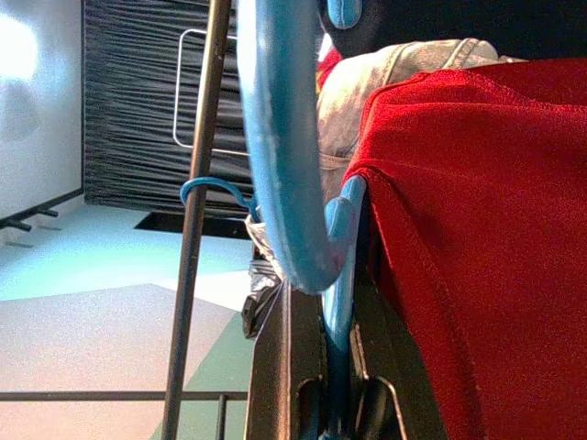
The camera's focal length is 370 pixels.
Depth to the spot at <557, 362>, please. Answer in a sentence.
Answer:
The range from the camera to the spot at <557, 362> is 101 millimetres.
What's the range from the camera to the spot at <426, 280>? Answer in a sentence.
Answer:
The z-distance from the camera to the spot at <426, 280> is 94 millimetres.
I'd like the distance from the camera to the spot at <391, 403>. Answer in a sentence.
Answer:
From the viewpoint of this photo, the spot at <391, 403> is 60 millimetres away.
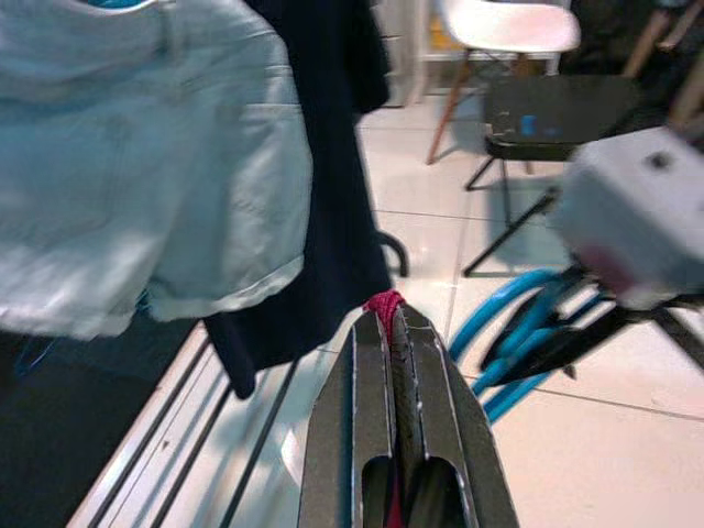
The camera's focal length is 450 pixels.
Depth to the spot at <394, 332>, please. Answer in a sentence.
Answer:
The range from the camera to the spot at <394, 332> is 93 millimetres.
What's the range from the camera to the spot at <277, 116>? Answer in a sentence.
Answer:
The z-distance from the camera to the spot at <277, 116> is 464 millimetres.
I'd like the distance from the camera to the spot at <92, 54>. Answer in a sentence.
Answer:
From the viewpoint of this photo, the spot at <92, 54> is 338 millimetres away.
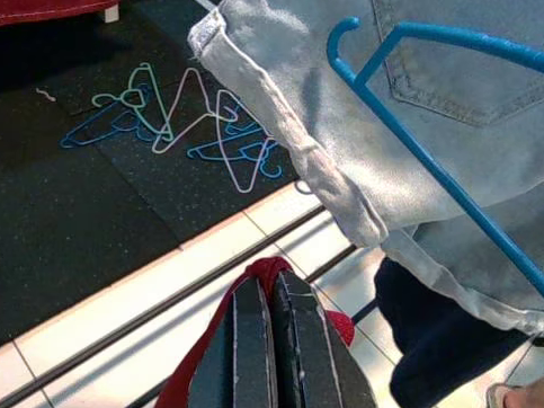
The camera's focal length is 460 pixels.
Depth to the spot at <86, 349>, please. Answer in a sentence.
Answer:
The range from the camera to the spot at <86, 349> is 669 millimetres.
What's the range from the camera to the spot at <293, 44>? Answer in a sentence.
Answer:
The z-distance from the camera to the spot at <293, 44> is 257 millimetres.
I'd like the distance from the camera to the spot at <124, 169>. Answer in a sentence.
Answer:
From the viewpoint of this photo, the spot at <124, 169> is 1100 millimetres away.
